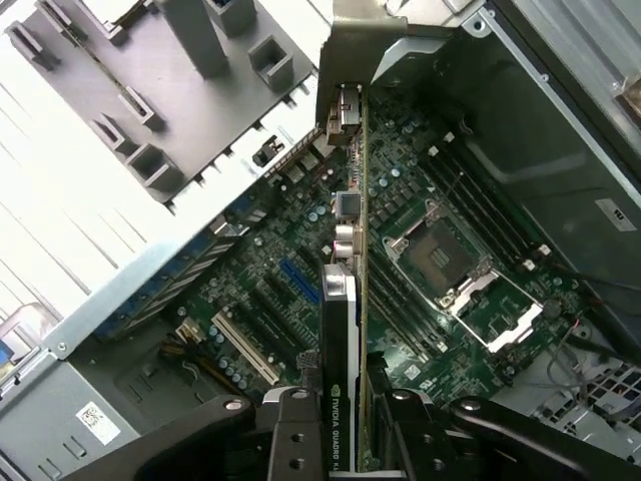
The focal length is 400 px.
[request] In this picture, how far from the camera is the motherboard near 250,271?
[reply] 15.1 in, roughly.
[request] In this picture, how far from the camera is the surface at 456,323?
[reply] 15.4 in, roughly.
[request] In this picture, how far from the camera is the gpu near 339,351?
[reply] 5.2 in, roughly.
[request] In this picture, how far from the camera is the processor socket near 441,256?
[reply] 15.3 in, roughly.
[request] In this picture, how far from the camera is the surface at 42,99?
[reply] 15.4 in, roughly.
